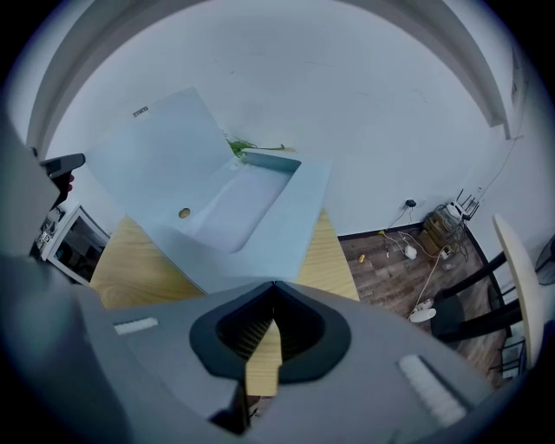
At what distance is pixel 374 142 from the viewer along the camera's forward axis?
17.64 inches

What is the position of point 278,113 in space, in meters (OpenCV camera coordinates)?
(0.010, -0.363, 0.374)

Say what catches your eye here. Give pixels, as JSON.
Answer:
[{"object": "folder", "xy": [225, 209]}]

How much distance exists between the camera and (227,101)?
0.326 metres

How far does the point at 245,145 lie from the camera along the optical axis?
42.7 centimetres

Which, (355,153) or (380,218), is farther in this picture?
(380,218)

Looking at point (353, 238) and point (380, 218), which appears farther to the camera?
point (353, 238)

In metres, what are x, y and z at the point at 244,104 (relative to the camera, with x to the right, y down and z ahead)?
(-0.104, -0.379, 0.343)

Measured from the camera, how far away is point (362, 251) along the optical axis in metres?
0.945

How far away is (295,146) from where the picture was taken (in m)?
0.466

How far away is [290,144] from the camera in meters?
0.458

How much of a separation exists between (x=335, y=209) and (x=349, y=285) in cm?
62.2

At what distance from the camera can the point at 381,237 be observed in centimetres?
97.3

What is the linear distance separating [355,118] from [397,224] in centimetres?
101.8

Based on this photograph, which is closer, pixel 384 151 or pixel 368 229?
pixel 384 151

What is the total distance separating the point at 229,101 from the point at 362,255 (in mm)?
1231

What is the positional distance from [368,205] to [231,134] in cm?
84.9

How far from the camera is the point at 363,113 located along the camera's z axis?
14.32 inches
